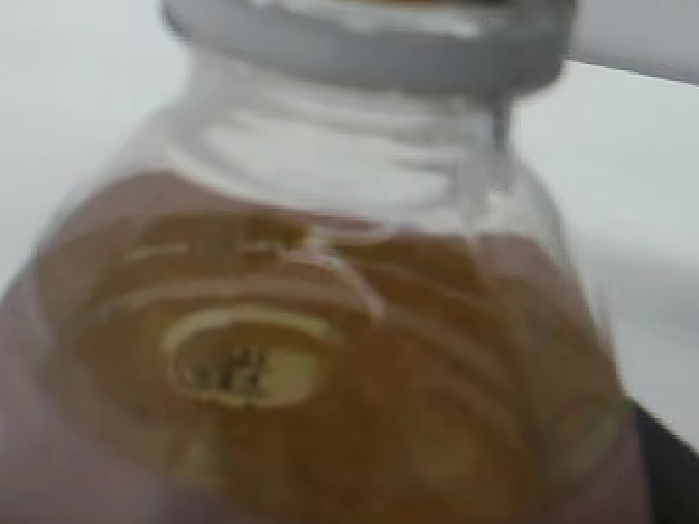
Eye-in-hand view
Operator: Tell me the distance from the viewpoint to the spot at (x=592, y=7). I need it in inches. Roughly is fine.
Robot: about 25 inches
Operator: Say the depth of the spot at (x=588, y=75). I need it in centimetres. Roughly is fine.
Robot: about 61 centimetres
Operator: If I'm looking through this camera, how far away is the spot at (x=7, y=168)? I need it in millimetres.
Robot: about 423 millimetres
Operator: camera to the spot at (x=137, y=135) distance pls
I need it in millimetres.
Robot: about 459 millimetres
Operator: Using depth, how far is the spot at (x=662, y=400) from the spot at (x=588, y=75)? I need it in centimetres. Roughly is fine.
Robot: about 30 centimetres
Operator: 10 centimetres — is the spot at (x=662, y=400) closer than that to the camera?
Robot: no
